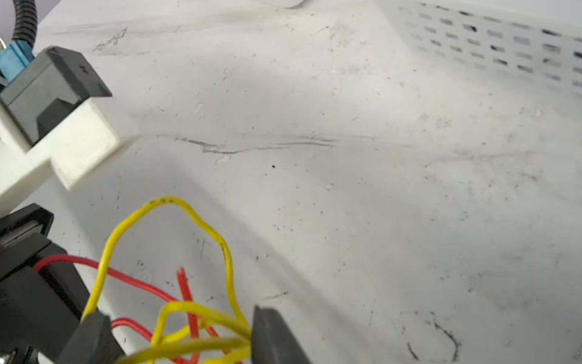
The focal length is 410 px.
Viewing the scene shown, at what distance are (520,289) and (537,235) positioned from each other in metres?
0.03

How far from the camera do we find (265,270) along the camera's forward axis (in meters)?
0.26

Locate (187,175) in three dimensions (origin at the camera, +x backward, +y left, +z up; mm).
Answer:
(-300, 77, 5)

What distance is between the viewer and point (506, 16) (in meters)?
0.16

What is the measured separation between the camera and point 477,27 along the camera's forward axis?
8.22 inches

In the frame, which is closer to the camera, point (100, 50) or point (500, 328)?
point (500, 328)

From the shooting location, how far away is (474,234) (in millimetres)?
240

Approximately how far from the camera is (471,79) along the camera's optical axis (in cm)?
27.5

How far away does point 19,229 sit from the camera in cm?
17.3

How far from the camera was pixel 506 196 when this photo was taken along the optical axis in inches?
9.59

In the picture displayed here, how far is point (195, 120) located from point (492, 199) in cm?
19.3

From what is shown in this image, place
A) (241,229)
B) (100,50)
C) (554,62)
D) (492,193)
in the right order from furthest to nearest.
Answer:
(100,50), (241,229), (492,193), (554,62)

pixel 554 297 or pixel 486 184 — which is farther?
pixel 486 184

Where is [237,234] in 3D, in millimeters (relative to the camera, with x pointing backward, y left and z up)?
(-270, 36, -30)

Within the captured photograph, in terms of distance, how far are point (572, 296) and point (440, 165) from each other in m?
0.07

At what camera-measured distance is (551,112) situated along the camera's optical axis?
256mm

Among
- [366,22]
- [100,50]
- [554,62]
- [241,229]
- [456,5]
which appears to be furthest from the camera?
[100,50]

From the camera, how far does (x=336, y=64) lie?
30.6 cm

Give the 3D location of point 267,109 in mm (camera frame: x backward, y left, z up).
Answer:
(-305, 19, 51)

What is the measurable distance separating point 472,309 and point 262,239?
0.343 feet

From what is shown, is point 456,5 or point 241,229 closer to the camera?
point 456,5

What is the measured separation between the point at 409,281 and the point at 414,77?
0.12 m

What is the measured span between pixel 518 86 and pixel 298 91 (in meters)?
0.12
